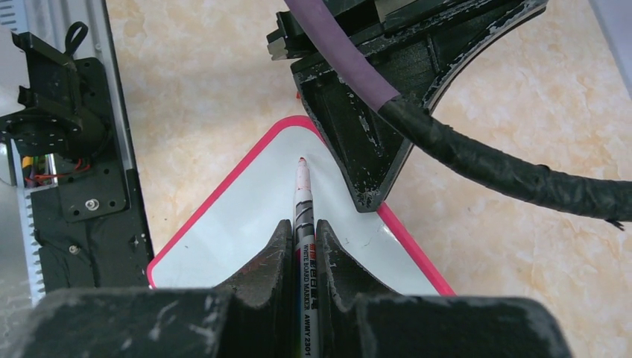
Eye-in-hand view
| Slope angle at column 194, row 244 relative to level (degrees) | 43° |
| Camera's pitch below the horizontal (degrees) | 78° |
